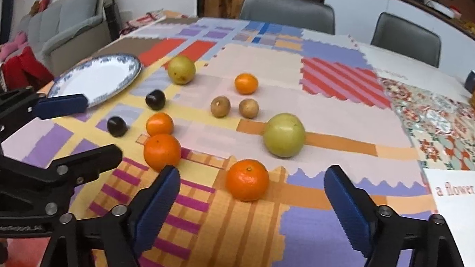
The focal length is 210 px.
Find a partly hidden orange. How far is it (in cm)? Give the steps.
Location: (248, 179)
Edges: (226, 180), (269, 180)
Span in pixels = 269 - 226 = 43 px
True span ≈ 3.9 cm
Distance = focal length * true span / span in pixels = 210 * 3.9 / 43 = 19.0 cm
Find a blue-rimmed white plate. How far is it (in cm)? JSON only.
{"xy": [101, 77], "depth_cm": 34.1}
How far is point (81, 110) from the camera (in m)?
0.146
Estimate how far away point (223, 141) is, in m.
0.248
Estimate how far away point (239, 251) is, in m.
0.145
